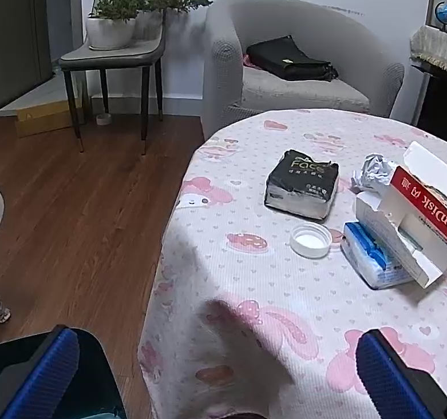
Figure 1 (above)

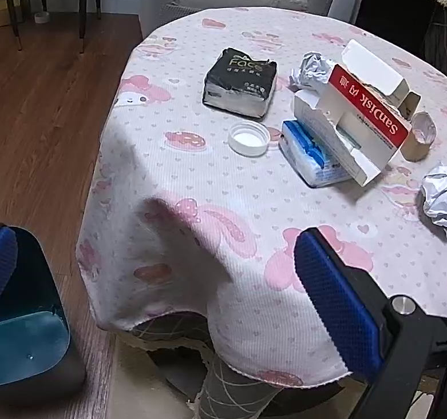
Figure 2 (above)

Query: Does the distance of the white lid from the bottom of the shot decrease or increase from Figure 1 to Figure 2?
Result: Increase.
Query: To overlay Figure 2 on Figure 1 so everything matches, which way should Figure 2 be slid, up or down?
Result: Down.
